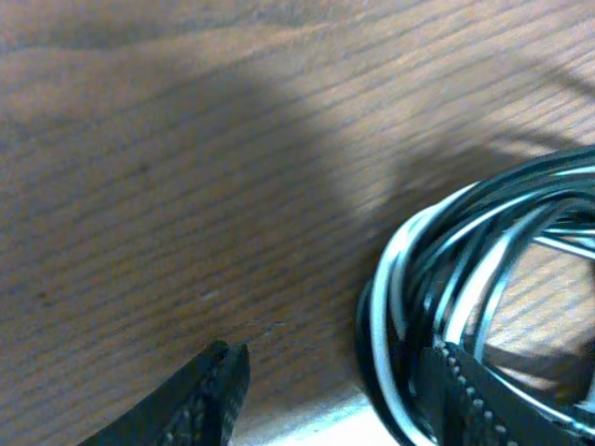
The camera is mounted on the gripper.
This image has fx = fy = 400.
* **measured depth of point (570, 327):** 11.7 cm
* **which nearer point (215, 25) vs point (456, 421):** Point (456, 421)
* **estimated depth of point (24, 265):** 10.3 cm
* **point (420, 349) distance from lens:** 9.7 cm
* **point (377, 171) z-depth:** 11.2 cm
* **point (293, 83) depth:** 11.0 cm
